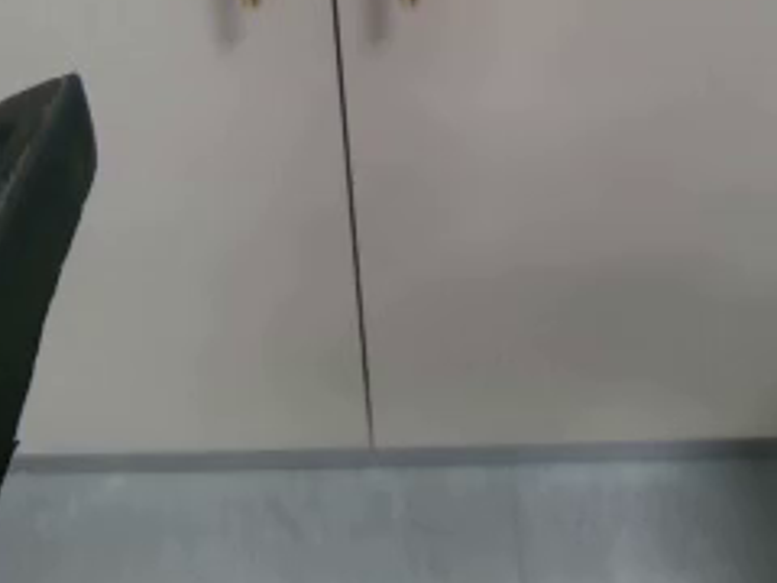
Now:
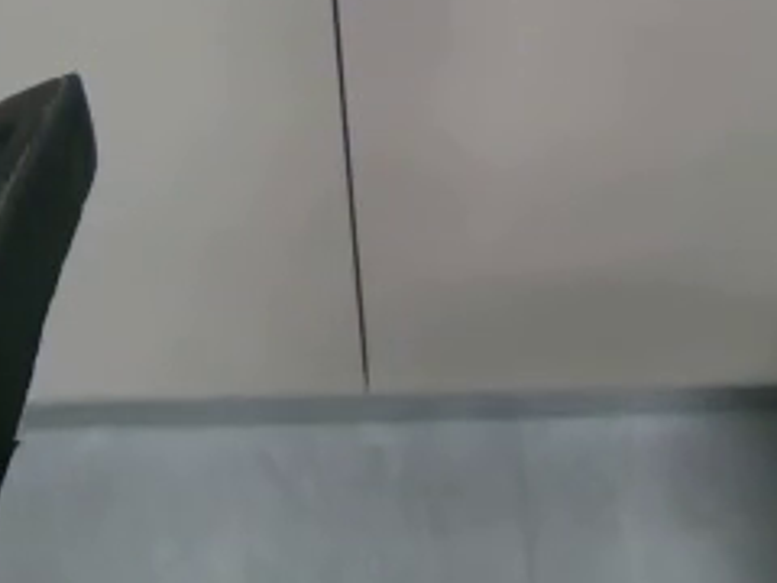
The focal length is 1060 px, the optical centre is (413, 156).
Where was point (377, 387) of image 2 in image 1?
[379, 437]
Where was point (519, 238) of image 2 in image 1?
[514, 307]
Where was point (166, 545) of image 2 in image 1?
out of view
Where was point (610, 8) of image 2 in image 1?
[597, 106]
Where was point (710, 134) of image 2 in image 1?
[692, 215]
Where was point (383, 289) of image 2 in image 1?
[386, 353]
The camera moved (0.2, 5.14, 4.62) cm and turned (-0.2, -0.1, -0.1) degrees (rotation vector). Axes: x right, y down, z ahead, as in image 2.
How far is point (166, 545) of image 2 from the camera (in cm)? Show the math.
Same point in image 1: out of view, so can't triangulate
Estimated depth ≈ 87.4 cm
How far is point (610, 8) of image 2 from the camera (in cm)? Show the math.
Same point in image 1: (597, 106)
Lens distortion: small
Corrected for the turn = (597, 106) rotated by (0.2, 0.1, 0.1) degrees = (599, 103)
Shift in y = 103 − 8 = 95 px
Pixels from centre = 103 − 156 = -53 px
Depth = (focal length × move down − pixels from centre × move ahead) ÷ shift = (1060 × 5.14 − (-53) × 4.62) ÷ 95 = (5448.4 − (-244.86)) ÷ 95 = 5693.26 ÷ 95 = 59.9 cm
